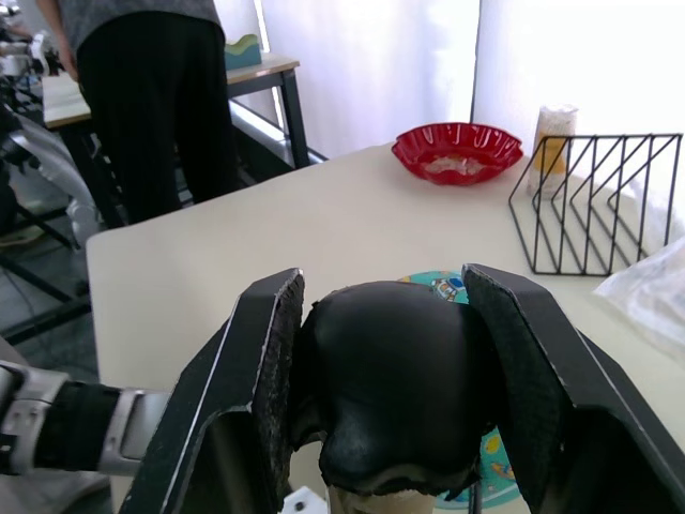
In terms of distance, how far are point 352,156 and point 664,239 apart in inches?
22.95

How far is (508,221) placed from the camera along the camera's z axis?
2.153ft

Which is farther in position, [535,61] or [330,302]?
[535,61]

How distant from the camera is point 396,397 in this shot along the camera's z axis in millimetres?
67

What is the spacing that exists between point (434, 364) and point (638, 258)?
59.2cm

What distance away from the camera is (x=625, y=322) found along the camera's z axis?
0.472m

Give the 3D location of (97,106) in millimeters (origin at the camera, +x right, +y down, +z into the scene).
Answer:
(-550, -328, 924)

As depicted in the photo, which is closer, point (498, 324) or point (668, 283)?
point (498, 324)

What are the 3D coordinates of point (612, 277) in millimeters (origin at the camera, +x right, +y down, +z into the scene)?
(319, 28, 499)

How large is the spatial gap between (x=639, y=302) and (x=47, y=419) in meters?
0.569

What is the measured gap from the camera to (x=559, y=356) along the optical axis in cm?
6.2

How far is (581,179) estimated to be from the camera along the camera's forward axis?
2.378ft

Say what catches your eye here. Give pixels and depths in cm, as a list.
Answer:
- black handle [391, 375]: 6.9 cm
- person [150, 97]: 93.3 cm

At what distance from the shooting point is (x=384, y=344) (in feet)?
0.238

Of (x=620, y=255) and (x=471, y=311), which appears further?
(x=620, y=255)

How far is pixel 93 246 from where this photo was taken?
2.478ft

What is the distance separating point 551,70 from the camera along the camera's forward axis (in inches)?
32.69

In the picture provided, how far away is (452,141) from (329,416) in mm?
897
